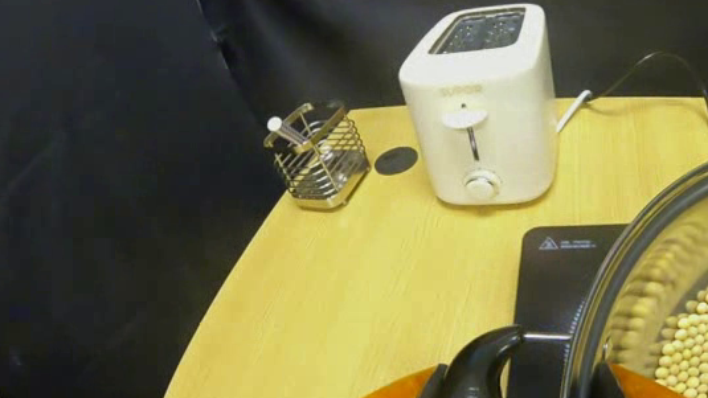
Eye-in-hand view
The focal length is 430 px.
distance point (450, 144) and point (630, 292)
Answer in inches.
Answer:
The distance from point (450, 144) to point (630, 292) is 8.5 in.
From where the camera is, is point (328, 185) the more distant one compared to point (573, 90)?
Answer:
No.
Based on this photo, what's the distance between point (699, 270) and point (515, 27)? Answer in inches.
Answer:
Point (699, 270) and point (515, 27) sit about 11.3 in from each other.
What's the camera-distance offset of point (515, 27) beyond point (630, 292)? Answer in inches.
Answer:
With point (630, 292) set to zero depth, point (515, 27) sits at 7.9 in.
